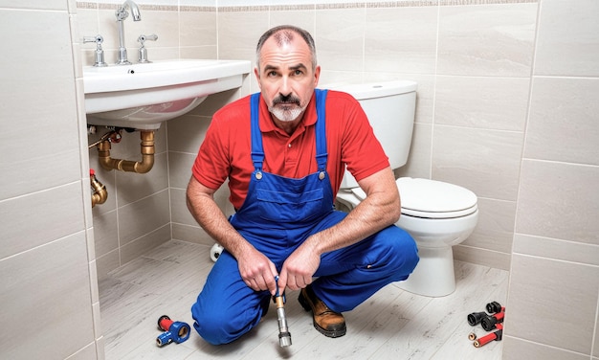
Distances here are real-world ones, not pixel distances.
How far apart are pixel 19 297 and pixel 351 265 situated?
3.15 ft

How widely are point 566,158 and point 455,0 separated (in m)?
1.10

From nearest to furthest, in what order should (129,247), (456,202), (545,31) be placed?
(545,31), (456,202), (129,247)

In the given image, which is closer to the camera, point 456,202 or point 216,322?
point 216,322

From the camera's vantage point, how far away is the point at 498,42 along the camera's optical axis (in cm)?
230

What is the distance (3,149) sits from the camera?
4.12 ft

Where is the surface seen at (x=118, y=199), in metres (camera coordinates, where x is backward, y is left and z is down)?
(-2.47, 0.72, 0.08)

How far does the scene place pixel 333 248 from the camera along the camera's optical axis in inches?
71.4

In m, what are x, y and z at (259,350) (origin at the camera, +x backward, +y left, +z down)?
(-1.88, 0.12, 0.52)

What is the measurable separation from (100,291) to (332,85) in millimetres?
1175

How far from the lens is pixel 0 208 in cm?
127

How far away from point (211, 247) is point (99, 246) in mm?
513

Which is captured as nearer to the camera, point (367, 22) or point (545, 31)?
point (545, 31)

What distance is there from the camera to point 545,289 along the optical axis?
151 cm

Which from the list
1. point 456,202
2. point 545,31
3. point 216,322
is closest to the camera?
point 545,31

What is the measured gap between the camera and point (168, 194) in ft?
9.21

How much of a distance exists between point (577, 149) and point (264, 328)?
3.63 feet

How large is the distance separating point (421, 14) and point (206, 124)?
1000 millimetres

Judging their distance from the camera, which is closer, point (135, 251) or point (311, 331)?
point (311, 331)

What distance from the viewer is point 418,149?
256 cm

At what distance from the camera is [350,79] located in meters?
2.59

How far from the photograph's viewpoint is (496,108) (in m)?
2.37

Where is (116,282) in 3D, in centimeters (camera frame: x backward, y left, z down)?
(-238, 70, 39)
